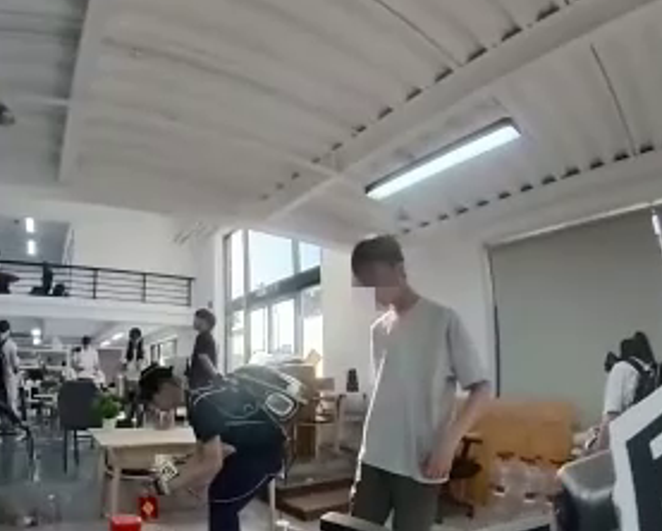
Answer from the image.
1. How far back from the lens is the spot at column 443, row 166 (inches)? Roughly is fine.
About 108 in from the camera.
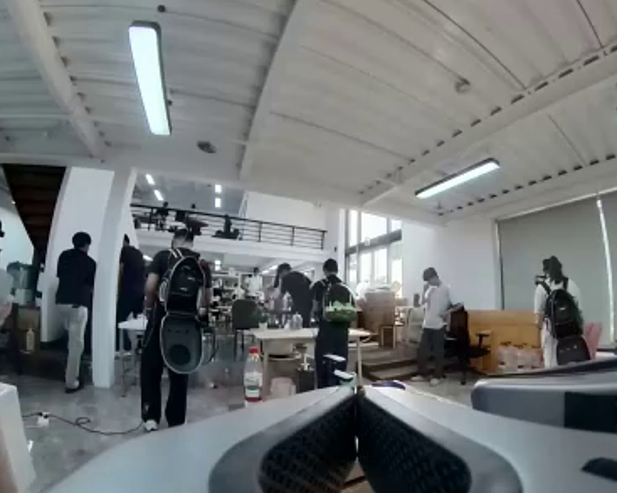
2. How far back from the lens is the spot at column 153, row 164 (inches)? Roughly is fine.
About 125 in from the camera.
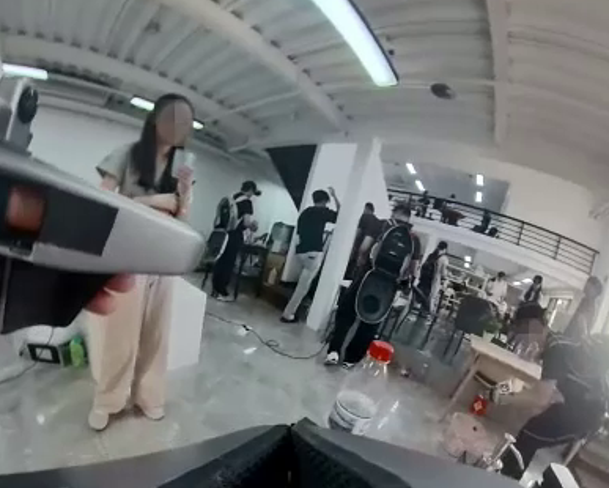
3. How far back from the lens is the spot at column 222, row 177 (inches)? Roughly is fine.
About 207 in from the camera.
